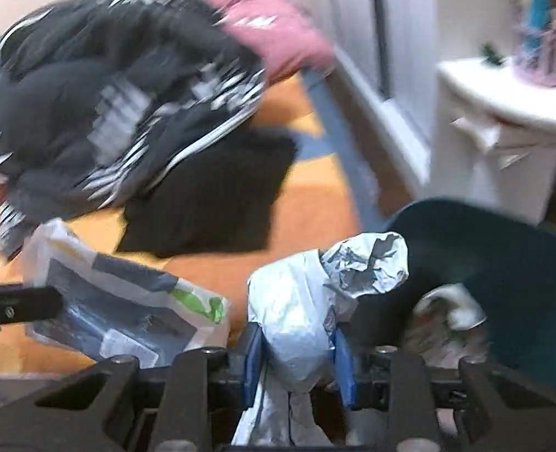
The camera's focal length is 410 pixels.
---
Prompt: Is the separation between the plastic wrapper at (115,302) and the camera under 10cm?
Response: no

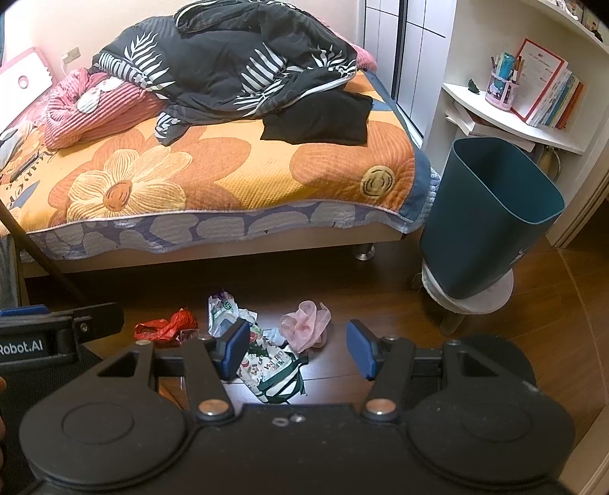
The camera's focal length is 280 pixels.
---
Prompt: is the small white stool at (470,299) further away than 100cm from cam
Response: no

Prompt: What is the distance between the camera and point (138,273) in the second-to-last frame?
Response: Around 20cm.

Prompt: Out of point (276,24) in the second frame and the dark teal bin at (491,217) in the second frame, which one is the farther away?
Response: The farther one is point (276,24) in the second frame.

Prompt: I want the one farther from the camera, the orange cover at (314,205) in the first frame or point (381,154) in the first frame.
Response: Point (381,154) in the first frame, by depth.

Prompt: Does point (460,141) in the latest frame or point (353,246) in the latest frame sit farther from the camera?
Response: Point (353,246) in the latest frame is deeper.

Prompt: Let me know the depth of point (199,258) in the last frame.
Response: Maybe 65cm.

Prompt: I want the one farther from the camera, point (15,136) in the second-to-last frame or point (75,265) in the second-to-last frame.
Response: I think point (15,136) in the second-to-last frame.

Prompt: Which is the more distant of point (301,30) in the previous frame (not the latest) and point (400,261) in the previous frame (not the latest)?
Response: Point (301,30) in the previous frame (not the latest) is further.

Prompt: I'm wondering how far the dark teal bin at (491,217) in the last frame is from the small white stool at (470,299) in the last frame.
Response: They're about 27cm apart.

